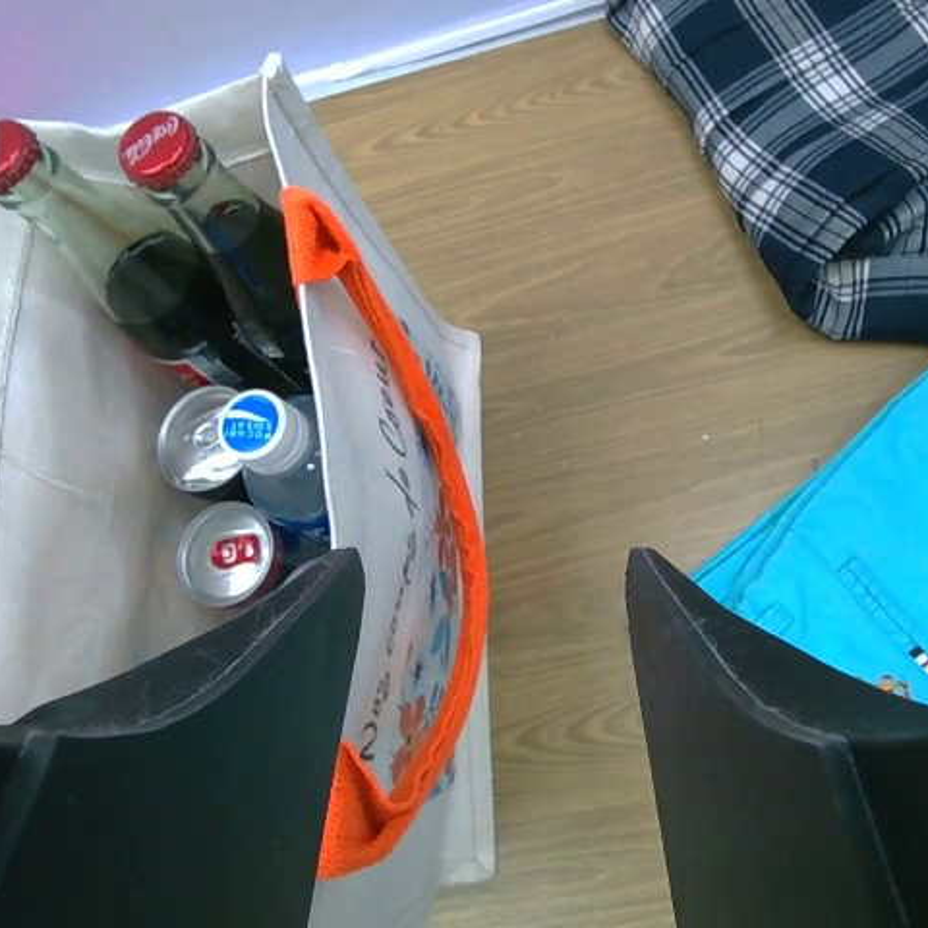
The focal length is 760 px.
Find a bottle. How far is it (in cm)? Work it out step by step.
Location: (144, 271)
Opposite edges: (96, 299), (165, 228)
Span in the image = √((165 − 96)² + (299 − 228)²) = 99 px
Real span ≈ 4.5 cm
Distance = focal length × real span / span in the image = 760 × 4.5 / 99 = 34.5 cm
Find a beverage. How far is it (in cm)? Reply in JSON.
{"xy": [269, 430], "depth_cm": 29.9}
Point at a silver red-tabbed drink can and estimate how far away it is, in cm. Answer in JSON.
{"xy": [234, 555], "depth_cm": 36.7}
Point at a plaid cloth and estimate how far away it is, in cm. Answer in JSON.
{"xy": [888, 169], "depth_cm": 45.5}
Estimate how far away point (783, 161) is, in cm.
47.5
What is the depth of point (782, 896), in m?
0.068
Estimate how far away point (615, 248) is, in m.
0.529
